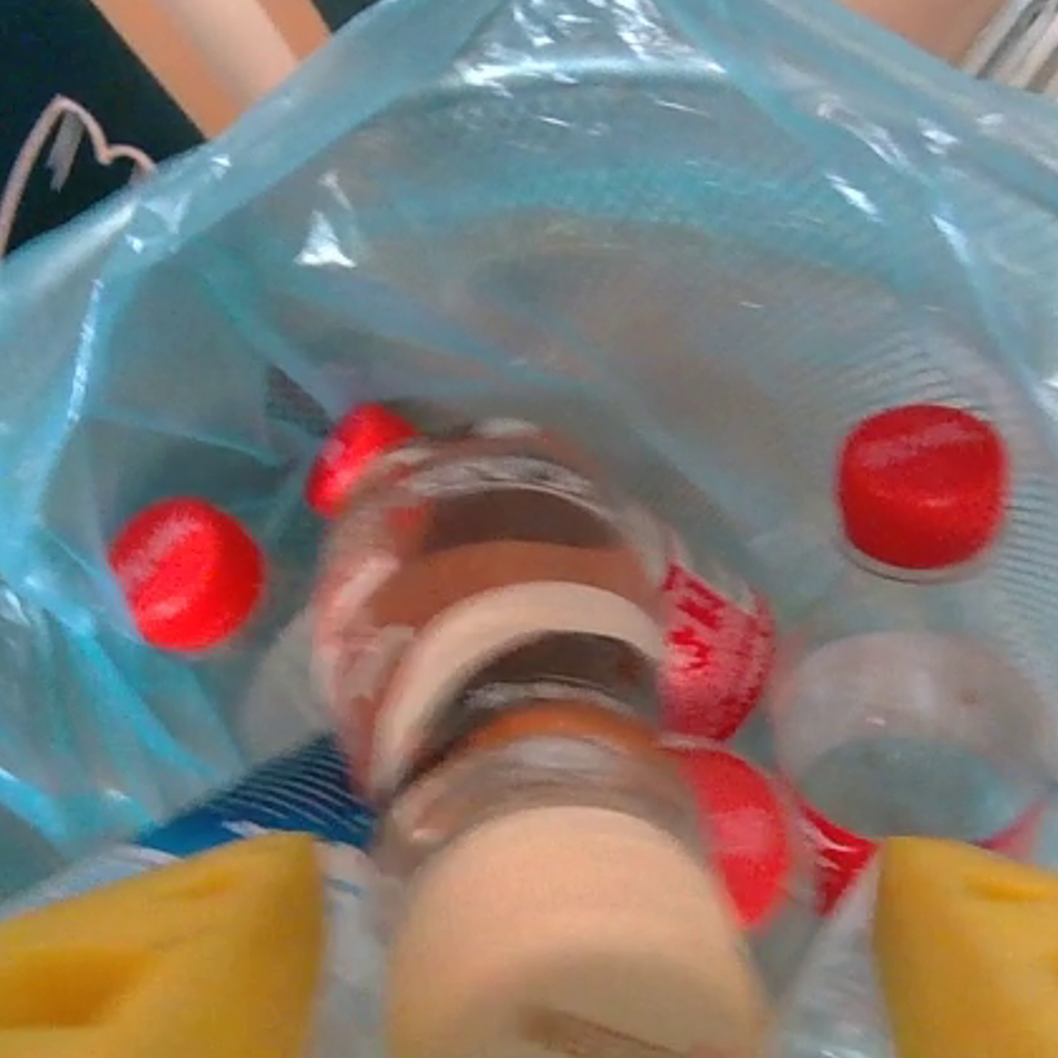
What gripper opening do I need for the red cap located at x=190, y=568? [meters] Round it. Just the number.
0.03
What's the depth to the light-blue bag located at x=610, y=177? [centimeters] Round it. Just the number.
18
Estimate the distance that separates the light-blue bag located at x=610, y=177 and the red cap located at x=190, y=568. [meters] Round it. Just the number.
0.11
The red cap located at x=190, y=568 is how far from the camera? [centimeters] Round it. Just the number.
20
